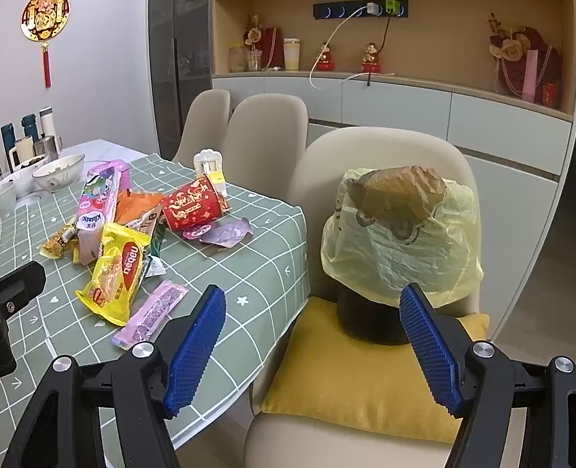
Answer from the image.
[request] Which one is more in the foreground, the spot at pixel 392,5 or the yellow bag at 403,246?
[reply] The yellow bag at 403,246
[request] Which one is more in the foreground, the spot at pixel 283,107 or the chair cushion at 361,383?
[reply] The chair cushion at 361,383
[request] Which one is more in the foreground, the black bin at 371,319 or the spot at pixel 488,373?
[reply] The spot at pixel 488,373
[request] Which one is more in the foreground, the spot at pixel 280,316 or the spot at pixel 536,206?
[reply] The spot at pixel 280,316
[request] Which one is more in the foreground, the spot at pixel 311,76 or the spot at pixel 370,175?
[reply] The spot at pixel 370,175
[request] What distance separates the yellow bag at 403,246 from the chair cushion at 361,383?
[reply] 25.7 centimetres
